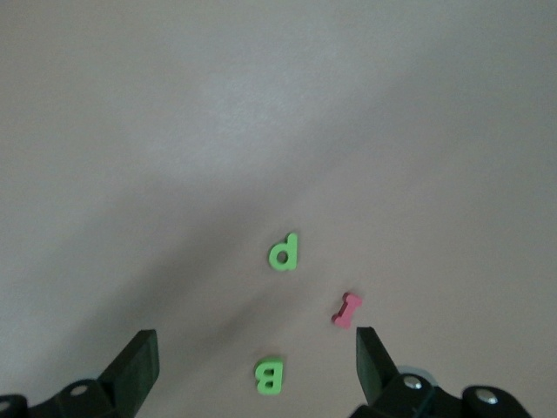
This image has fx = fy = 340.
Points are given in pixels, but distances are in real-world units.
The direct distance between pixel x=385, y=246 and pixel x=274, y=99 works out to 16.8 cm.
The estimated depth of pixel x=32, y=16 from the camera is 24.4 cm.
The distance between the camera and pixel x=385, y=246 comes out to 31.7 cm.
The distance between the lens and pixel x=137, y=269 is 27.8 cm.
For pixel x=381, y=206 versus pixel x=49, y=224, closer to the camera is pixel x=49, y=224.
The range from the camera to pixel x=224, y=174 is 28.3 cm.
